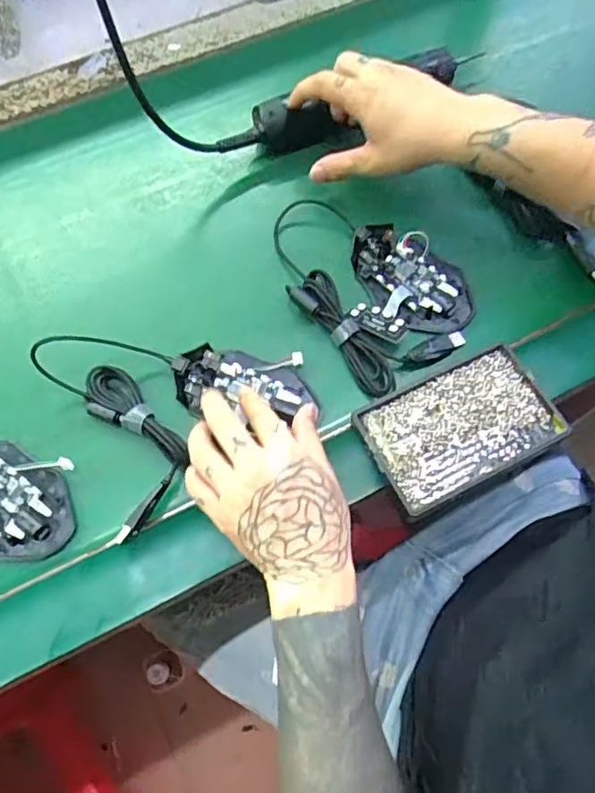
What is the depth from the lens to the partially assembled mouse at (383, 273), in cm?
47.4
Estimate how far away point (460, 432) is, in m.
0.420
